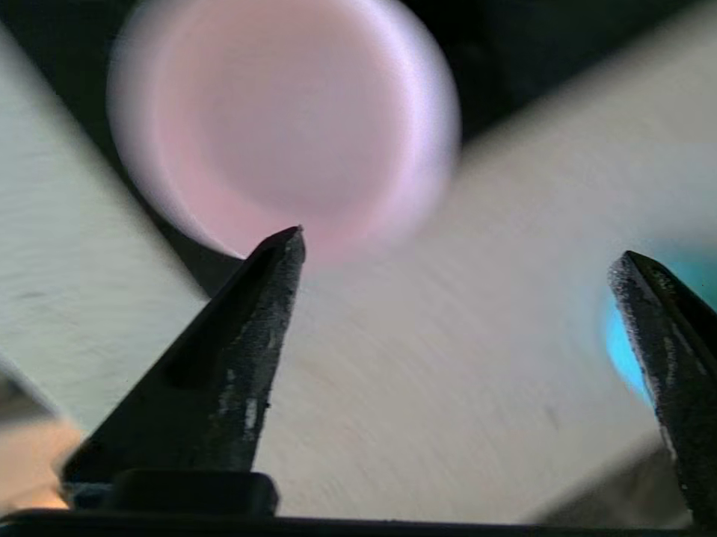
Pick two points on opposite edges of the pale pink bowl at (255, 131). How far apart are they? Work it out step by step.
Actual size ≈ 17.4 cm
Edges: (112, 131), (457, 131)
Size in the image = 457 - 112 = 345 px
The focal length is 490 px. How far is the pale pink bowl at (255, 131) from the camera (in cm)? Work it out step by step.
Distance from the camera = focal length × actual size / size in the image = 490 × 17.4 / 345 = 24.7 cm
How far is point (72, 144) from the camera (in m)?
0.226
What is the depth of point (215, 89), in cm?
23.4
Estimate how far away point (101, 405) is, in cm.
26.7
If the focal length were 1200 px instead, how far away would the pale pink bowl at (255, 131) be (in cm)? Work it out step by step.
Distance from the camera = focal length × actual size / size in the image = 1200 × 17.4 / 345 = 60.5 cm
